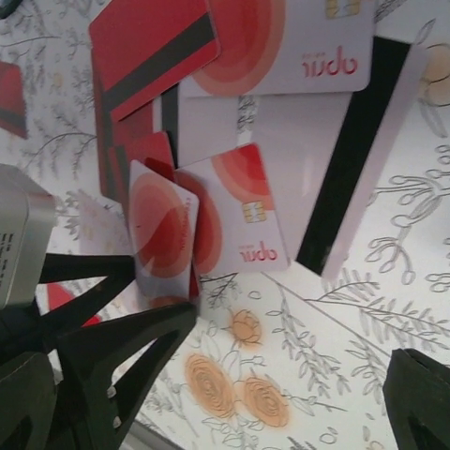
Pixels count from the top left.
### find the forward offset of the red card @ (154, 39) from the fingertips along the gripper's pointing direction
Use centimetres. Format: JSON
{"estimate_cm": 13.2}

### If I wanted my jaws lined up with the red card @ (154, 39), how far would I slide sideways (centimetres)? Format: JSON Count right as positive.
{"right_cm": -3.4}

